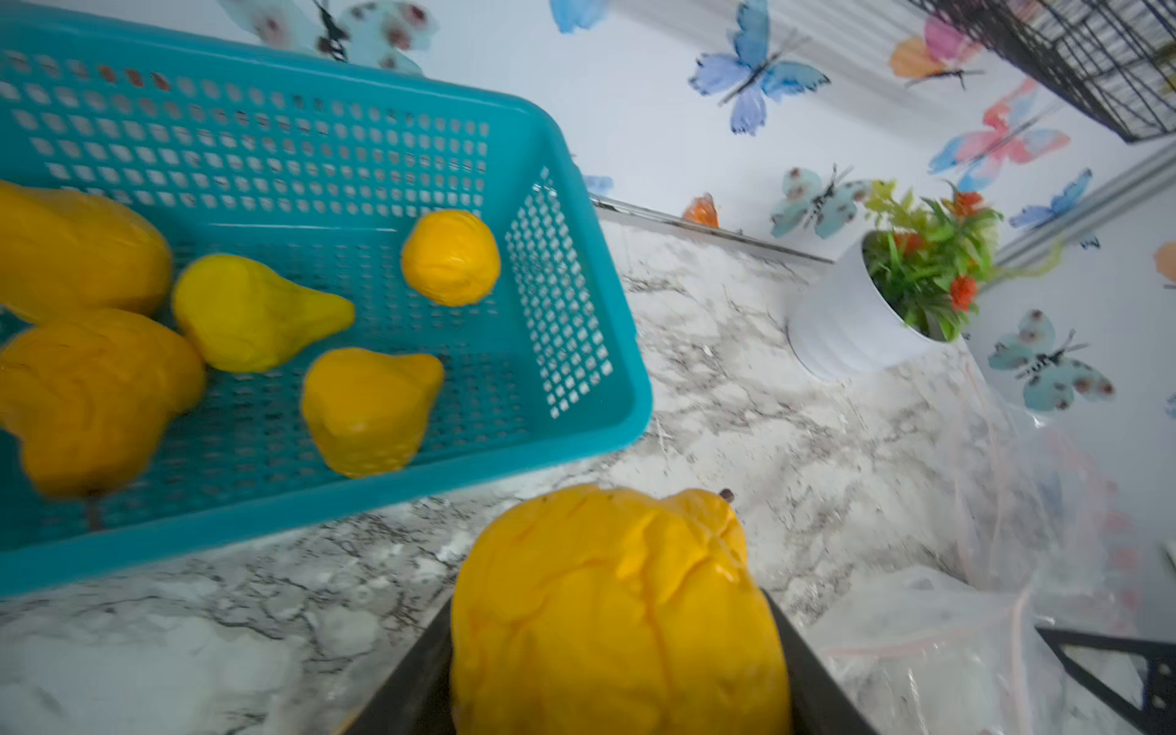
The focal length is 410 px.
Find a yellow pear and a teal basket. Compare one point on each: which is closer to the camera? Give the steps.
Yellow pear: at (251, 317), depth: about 23.3 cm
Teal basket: at (283, 159), depth: about 28.1 cm
Depths: 23.3 < 28.1
Answer: yellow pear
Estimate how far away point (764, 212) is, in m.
0.55
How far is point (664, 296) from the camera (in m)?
0.44
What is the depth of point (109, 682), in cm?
19.3
